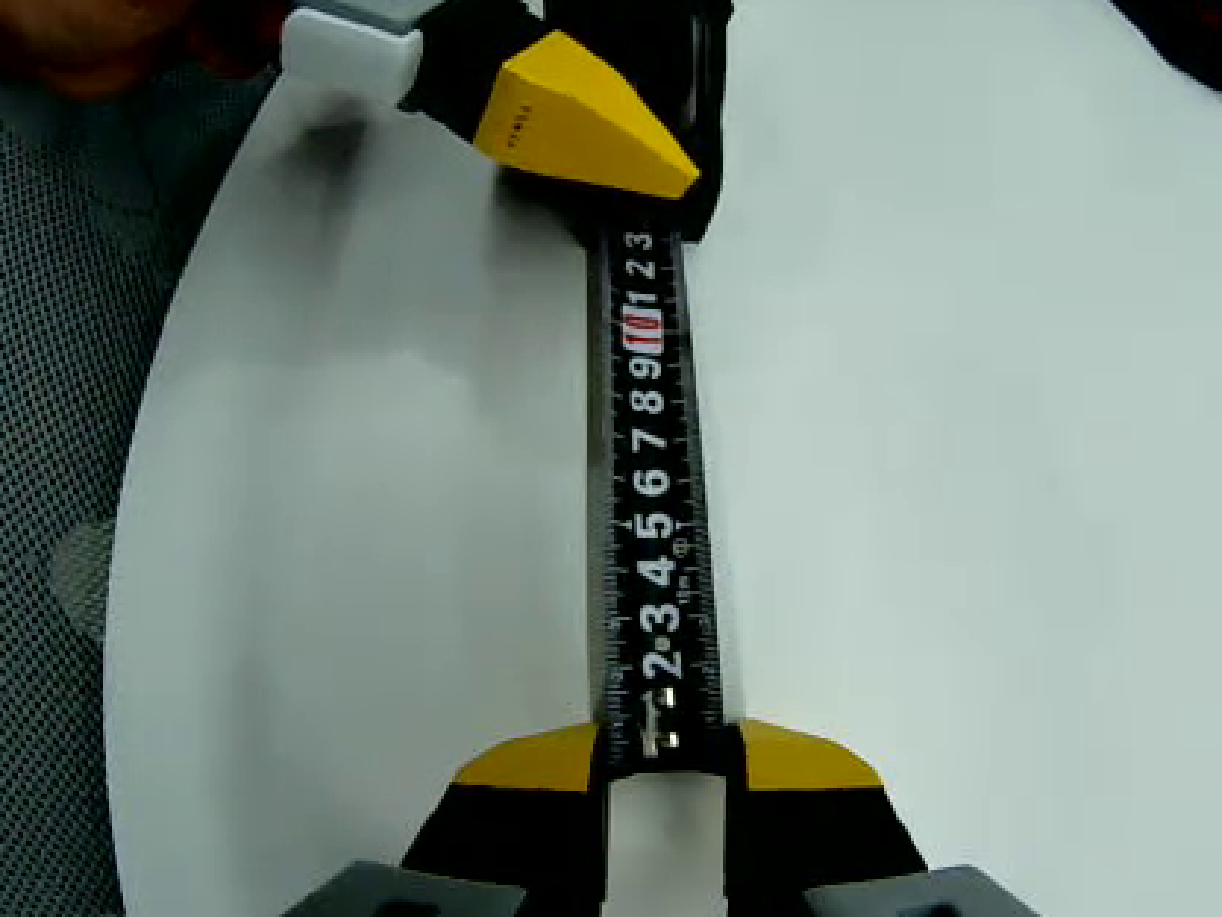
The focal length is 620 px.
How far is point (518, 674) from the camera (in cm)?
12.9
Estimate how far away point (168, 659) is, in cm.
12.3
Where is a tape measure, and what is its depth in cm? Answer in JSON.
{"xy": [665, 718], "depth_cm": 10.5}
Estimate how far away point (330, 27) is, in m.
0.101
